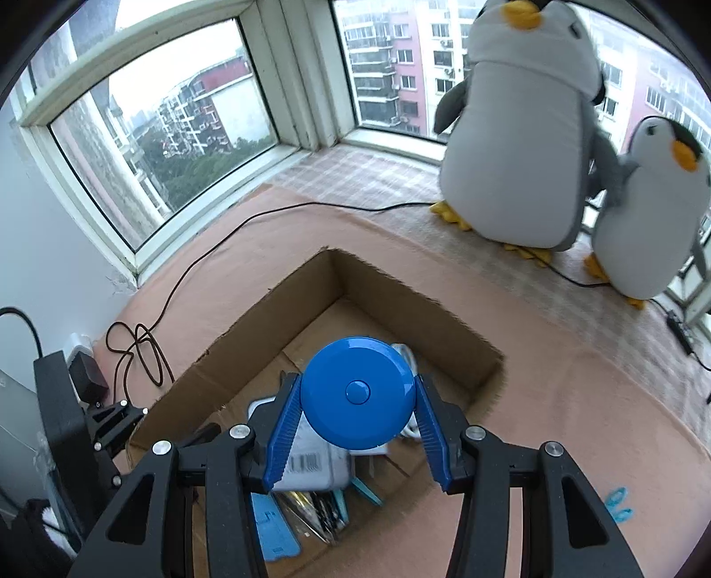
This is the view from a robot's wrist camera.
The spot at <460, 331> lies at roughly 0.164 m from the camera.
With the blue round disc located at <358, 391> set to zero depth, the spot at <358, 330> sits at 0.134 m.
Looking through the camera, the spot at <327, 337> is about 0.240 m away.
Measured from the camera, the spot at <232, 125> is 0.381 m away.
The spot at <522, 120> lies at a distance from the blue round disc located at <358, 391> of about 0.244 m.
